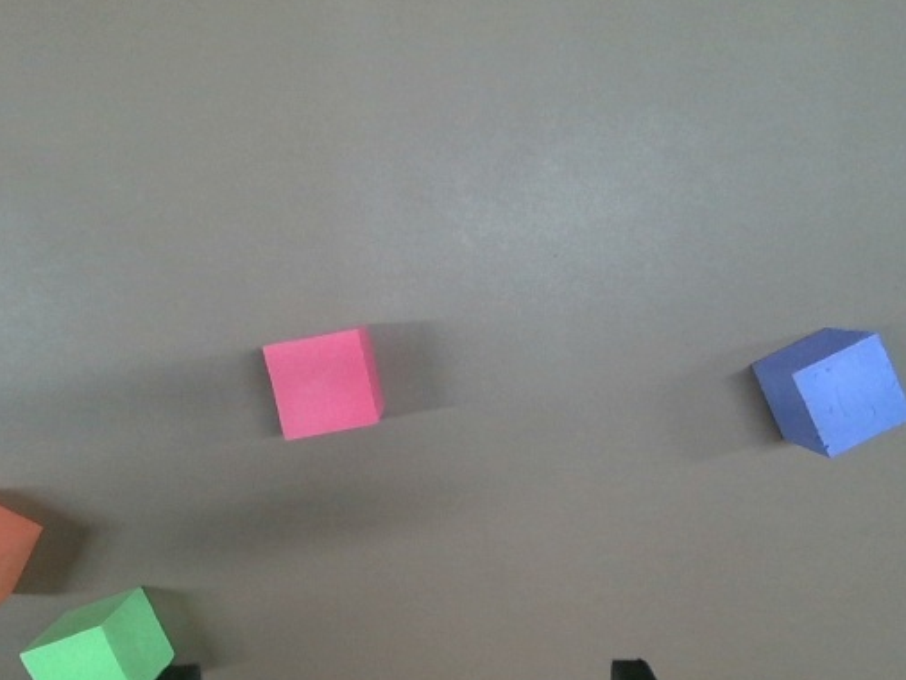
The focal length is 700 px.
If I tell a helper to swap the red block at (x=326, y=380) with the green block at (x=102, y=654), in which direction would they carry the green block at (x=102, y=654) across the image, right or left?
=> right
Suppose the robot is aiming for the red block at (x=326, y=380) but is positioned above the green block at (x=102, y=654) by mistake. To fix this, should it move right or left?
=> right
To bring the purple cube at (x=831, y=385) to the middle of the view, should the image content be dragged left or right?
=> left
